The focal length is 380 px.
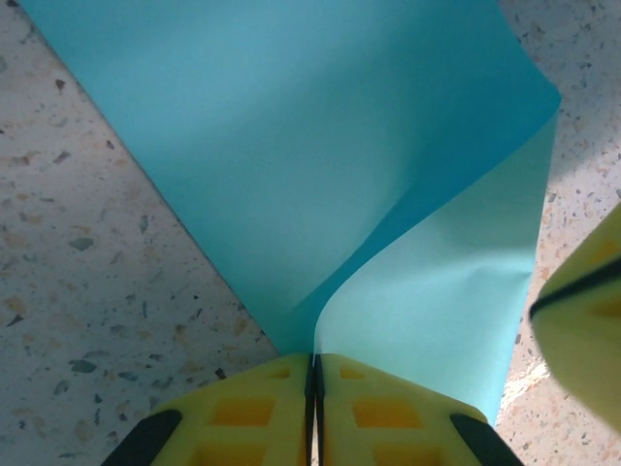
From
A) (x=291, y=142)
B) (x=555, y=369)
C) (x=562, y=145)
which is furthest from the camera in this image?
(x=562, y=145)

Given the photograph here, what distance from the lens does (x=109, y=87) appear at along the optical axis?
76 mm

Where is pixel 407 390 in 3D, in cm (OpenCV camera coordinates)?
(1.8, 3.0, 7.0)

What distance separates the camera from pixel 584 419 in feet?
0.405

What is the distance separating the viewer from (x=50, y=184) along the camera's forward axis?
0.075m

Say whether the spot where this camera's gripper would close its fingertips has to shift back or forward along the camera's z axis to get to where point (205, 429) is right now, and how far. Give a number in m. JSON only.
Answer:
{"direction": "back", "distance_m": 0.034}

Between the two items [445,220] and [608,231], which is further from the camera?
[445,220]

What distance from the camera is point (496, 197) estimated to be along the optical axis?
10.3cm

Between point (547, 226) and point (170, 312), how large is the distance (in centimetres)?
10.6

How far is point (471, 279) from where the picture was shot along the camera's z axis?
0.103m

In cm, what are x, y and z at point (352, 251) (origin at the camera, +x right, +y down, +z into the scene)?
(1.1, 0.5, 9.4)

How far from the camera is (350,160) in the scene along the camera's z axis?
0.092m

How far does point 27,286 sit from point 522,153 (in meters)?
0.124

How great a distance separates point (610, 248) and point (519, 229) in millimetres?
47

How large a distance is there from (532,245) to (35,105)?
12.7 centimetres

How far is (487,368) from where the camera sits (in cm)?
10.8

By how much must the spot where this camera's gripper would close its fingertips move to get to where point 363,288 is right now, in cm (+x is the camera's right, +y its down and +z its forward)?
(1.2, -2.0, 0.2)

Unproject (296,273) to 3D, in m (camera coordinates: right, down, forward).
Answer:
(-0.003, 0.010, 0.091)

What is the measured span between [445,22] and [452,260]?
0.061 metres

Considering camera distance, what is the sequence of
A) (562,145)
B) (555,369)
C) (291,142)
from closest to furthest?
(555,369), (291,142), (562,145)

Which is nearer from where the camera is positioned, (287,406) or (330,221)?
(287,406)

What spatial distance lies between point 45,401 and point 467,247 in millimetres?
106

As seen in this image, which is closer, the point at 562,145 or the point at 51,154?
the point at 51,154

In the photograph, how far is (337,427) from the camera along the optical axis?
0.193 ft

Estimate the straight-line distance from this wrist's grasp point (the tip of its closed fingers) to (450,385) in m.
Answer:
0.041

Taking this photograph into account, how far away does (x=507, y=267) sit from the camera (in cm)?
10.6

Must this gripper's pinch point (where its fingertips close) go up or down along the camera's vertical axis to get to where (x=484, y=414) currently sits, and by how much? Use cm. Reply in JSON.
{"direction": "down", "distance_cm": 1.9}
